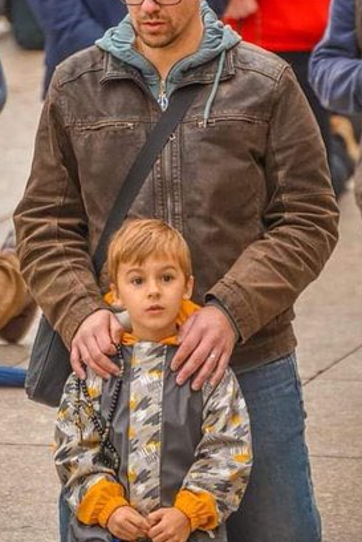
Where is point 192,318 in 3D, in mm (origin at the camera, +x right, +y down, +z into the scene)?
(29, 113, 9761)

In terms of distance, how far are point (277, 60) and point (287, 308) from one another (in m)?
0.64

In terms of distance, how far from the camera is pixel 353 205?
19003 mm

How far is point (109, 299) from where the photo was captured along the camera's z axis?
33.1 feet

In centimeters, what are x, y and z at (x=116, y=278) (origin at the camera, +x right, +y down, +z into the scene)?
(-16, 2, 984)

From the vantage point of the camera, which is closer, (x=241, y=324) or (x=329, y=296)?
(x=241, y=324)

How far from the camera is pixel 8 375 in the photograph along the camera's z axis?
1404cm

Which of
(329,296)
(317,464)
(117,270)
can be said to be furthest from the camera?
(329,296)

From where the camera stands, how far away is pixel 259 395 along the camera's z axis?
10.4 meters

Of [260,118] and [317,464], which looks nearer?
[260,118]

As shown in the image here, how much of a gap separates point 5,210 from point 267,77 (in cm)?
897

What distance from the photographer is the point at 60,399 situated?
1035cm

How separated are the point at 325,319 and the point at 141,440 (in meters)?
6.04

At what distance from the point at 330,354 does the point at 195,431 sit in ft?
16.3

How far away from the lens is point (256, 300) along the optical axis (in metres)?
9.88

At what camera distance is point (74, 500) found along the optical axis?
9.85m

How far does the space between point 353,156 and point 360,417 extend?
22.4 feet

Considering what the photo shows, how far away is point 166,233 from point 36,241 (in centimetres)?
71

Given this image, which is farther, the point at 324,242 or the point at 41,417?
the point at 41,417

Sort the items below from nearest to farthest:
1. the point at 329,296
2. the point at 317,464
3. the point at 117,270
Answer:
1. the point at 117,270
2. the point at 317,464
3. the point at 329,296

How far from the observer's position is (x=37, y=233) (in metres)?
10.4

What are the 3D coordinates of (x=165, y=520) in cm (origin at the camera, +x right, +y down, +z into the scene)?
(-4, 58, 956)

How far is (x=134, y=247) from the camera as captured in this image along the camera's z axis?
31.8ft
